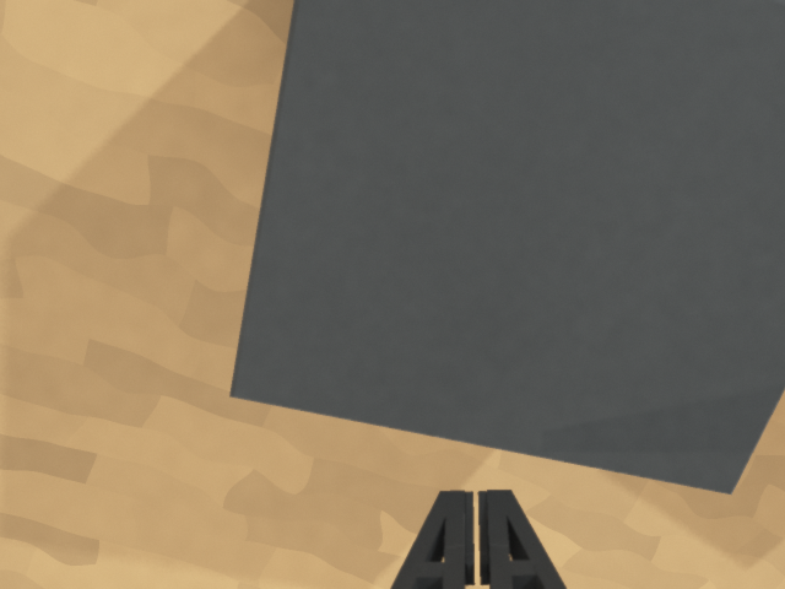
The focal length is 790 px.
If I wanted my jaws lined up with point (731, 506), how far would I slide sideways?
(A) 8 centimetres to the right
(B) 8 centimetres to the left
Answer: A
depth from camera for point (731, 506)
(A) 35 centimetres
(B) 12 centimetres
(C) 17 centimetres
(D) 24 centimetres
Answer: D
How much space is there between your fingertips and point (279, 319)?
(A) 2 centimetres
(B) 4 centimetres
Answer: B
